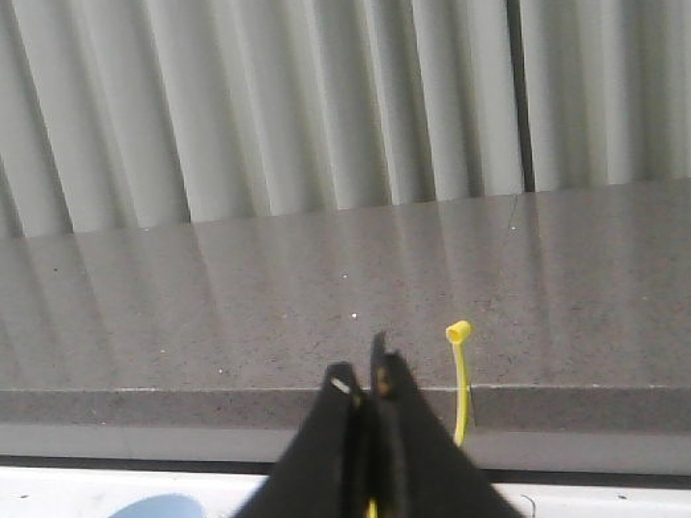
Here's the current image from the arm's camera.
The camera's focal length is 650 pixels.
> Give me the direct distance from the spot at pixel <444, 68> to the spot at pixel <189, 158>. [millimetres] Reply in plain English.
The direct distance between the spot at pixel <444, 68> and the spot at pixel <189, 158> works out to 522 millimeters.
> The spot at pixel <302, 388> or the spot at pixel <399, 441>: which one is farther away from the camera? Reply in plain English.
Between the spot at pixel <399, 441> and the spot at pixel <302, 388>, the one that lies farther from the camera is the spot at pixel <302, 388>.
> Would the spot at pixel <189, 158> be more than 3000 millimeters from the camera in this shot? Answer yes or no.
no
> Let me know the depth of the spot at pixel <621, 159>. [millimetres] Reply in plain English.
The spot at pixel <621, 159> lies at roughly 1050 millimeters from the camera.
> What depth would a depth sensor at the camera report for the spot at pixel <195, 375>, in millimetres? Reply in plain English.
The camera sees the spot at pixel <195, 375> at a depth of 653 millimeters.
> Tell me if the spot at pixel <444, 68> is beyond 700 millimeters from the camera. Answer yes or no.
yes
